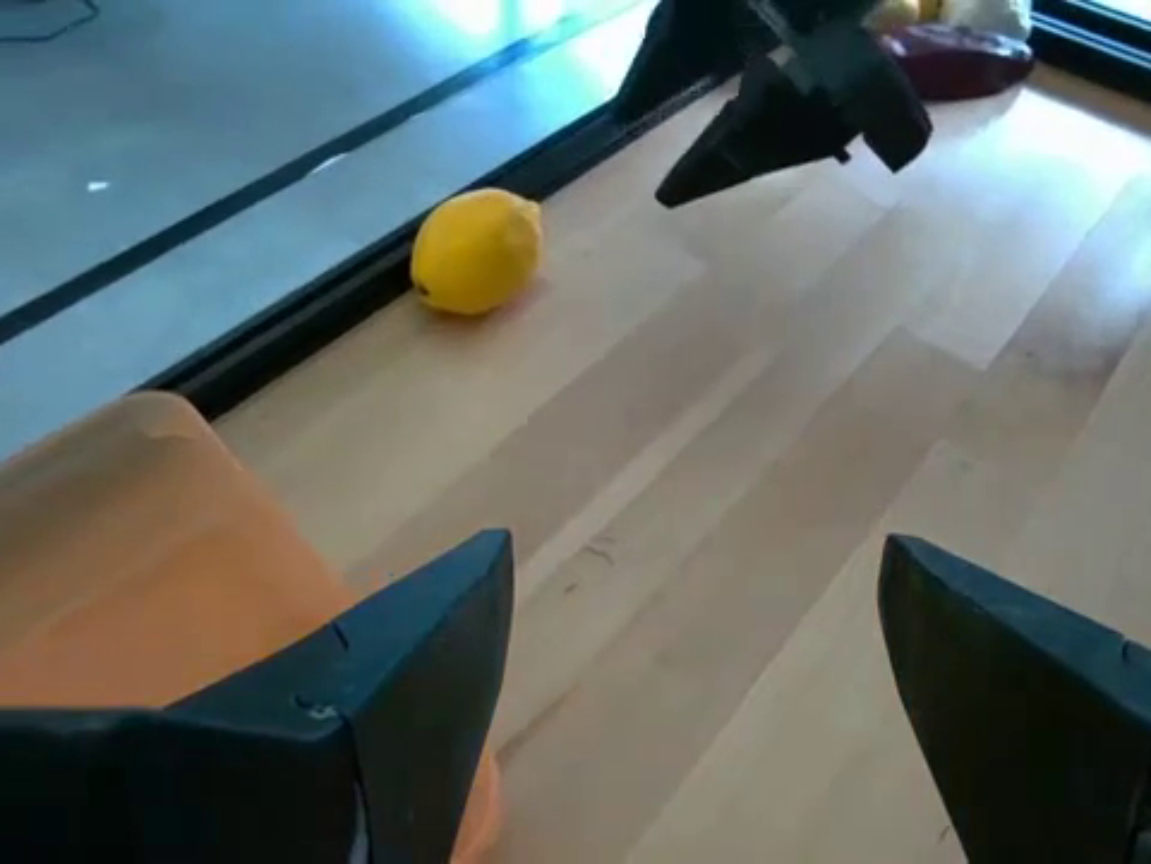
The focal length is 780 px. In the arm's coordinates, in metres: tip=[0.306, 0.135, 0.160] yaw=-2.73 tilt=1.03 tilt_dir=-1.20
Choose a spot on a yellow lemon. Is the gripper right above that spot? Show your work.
Yellow lemon: at (478, 236)
Going straight down, the gripper lands at: (612, 841)
Error right in the picture: about -0.061 m
Error up in the picture: about 0.234 m
Picture right, in the arm's axes = (cos(yaw), sin(yaw)) = (cos(-2.73), sin(-2.73)) = (-0.916, -0.400)
Picture up, in the arm's axes = (-sin(yaw), cos(yaw)) = (0.400, -0.916)
Move = error right * picture right + error up * picture up = -0.061 * (-0.916, -0.400) + 0.234 * (0.400, -0.916) = (0.149, -0.190) m
Goal = tip + move = (0.306, 0.135) + (0.149, -0.190) = (0.455, -0.055) m
Distance to move = sqrt(0.149^2 + (-0.190)^2) = 0.241 m
Lined up (within 0.02 m)? 0.241 >= 0.02, so no
